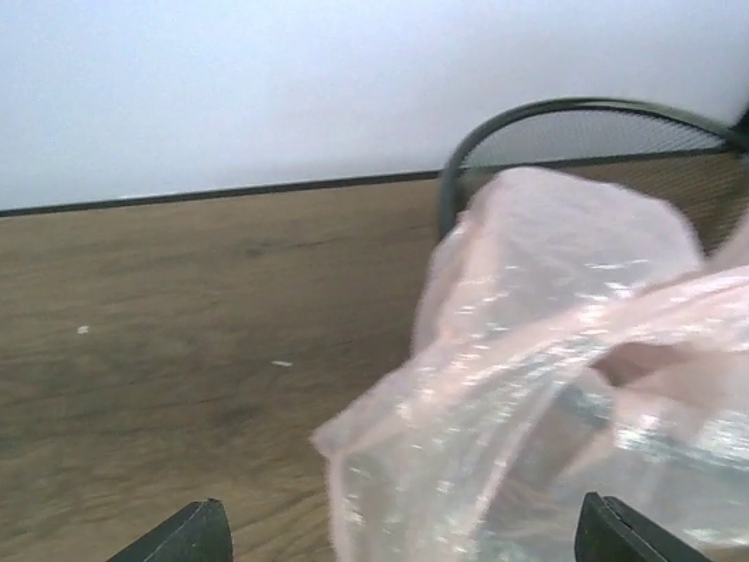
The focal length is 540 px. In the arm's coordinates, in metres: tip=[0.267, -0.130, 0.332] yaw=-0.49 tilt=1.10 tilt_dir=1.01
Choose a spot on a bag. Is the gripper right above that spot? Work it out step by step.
Bag: pixel (720, 450)
Going straight down, the gripper lands: below the picture
Error right in the picture ≈ 0.115 m
Error up in the picture ≈ 0.049 m
Picture right, in the arm's axes = (cos(yaw), sin(yaw)) = (cos(-0.49), sin(-0.49)) = (0.882, -0.471)
Picture up, in the arm's axes = (-sin(yaw), cos(yaw)) = (0.471, 0.882)
Move = error right * picture right + error up * picture up = 0.115 * (0.882, -0.471) + 0.049 * (0.471, 0.882) = (0.125, -0.011) m
New position = tip + move = (0.267, -0.130) + (0.125, -0.011) = (0.392, -0.141) m
Length of the move = sqrt(0.125^2 + (-0.011)^2) = 0.125 m
Lined up (within 0.02 m)? 0.125 >= 0.02, so no
